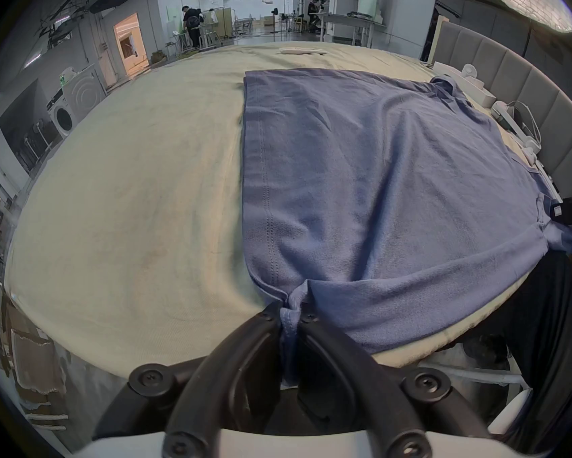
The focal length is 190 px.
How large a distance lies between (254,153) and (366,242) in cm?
12.8

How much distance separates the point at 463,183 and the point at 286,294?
9.36 inches

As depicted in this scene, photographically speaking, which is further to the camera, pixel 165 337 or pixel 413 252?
pixel 413 252

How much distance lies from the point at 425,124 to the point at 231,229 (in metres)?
0.311

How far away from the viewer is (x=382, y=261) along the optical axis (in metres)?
0.119

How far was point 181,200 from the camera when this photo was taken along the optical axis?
0.154 metres

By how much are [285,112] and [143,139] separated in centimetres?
21.5

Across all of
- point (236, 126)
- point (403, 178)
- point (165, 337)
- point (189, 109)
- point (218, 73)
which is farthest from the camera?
point (218, 73)

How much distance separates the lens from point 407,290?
105mm

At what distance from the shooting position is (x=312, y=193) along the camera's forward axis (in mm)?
147

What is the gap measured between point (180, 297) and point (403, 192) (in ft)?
0.647

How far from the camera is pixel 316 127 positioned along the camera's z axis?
0.190m

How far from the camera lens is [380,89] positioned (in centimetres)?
27.2

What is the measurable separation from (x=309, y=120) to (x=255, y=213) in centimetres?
13.6

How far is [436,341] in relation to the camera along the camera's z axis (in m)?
0.092

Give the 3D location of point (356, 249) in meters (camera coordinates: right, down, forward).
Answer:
(0.050, 0.015, 0.130)

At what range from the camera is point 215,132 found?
200 mm

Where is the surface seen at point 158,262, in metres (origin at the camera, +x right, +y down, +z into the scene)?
(-0.099, 0.027, 0.127)

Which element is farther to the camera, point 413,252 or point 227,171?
point 227,171

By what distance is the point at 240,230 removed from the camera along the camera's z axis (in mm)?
138

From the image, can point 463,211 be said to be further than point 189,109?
No

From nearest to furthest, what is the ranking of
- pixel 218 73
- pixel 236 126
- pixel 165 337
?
pixel 165 337 < pixel 236 126 < pixel 218 73

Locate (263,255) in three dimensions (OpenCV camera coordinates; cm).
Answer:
(-1.5, 1.7, 12.6)
